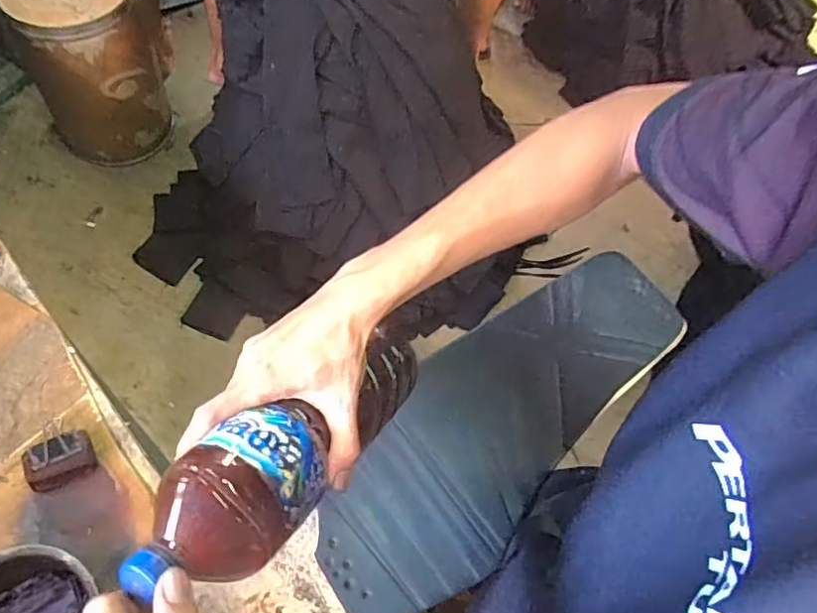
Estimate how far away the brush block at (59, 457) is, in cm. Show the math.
Edges: (24, 477), (93, 445)
Real size ≈ 8.0 cm
Size in pixels = √((93 - 24)² + (477 - 445)²) = 76 px
Focal length ≈ 580 px
Depth = focal length × real size / size in pixels = 580 × 8.0 / 76 = 61.1 cm
